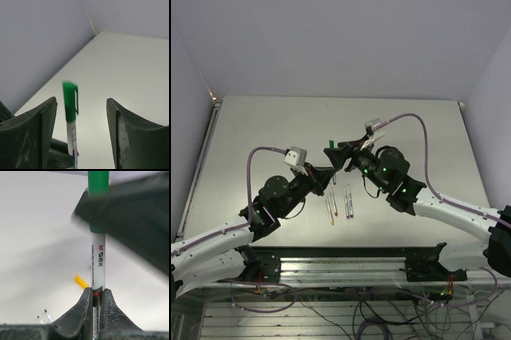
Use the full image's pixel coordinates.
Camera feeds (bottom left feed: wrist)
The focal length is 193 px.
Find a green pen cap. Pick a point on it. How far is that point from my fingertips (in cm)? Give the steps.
Where the fingertips would meet: pixel (109, 295), depth ≈ 14.9 cm
Green pen cap: pixel (98, 176), depth ≈ 10.3 cm
Ahead = object depth - fingertip depth = 10.3 - 14.9 = -4.6 cm
Right of the fingertips ≈ -0.7 cm
Down from the fingertips ≈ -7.0 cm
Total distance = √(ahead² + right² + down²) = √((-4.6)² + (-0.7)² + (-7.0)²) = 8.4 cm
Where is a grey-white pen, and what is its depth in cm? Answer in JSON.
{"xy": [98, 265], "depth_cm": 12.8}
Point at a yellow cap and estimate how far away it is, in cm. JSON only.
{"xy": [81, 281], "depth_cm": 44.8}
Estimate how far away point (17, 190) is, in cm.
53.1
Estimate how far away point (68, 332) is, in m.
0.071
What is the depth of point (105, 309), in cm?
10.1
